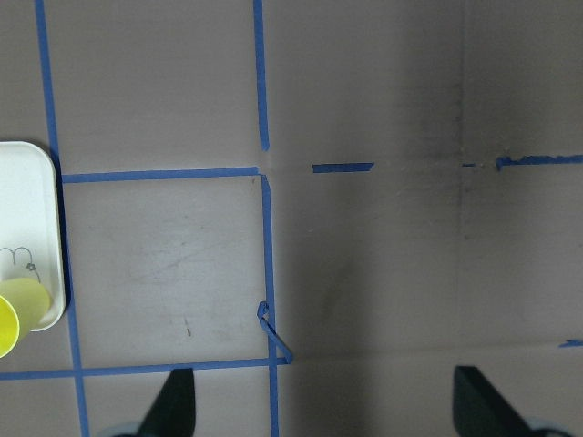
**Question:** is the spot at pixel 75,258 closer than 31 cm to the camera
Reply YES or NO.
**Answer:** NO.

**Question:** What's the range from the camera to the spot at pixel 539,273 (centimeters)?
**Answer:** 53.3 cm.

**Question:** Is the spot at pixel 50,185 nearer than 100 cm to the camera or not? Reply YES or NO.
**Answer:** YES.

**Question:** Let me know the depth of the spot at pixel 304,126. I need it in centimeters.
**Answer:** 49.2 cm.

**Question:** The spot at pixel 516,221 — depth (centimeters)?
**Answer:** 52.2 cm.

